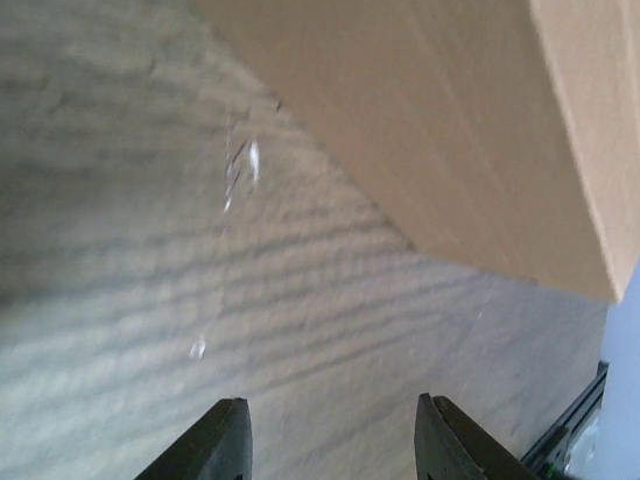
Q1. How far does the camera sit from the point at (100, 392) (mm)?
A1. 125mm.

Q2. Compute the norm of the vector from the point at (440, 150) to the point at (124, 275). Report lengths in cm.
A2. 9.7cm.

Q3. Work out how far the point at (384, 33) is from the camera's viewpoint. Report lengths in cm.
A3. 10.3cm.

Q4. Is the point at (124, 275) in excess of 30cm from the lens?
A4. No.

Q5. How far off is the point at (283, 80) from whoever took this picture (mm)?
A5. 145mm.

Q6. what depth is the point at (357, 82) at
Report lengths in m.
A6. 0.125m.

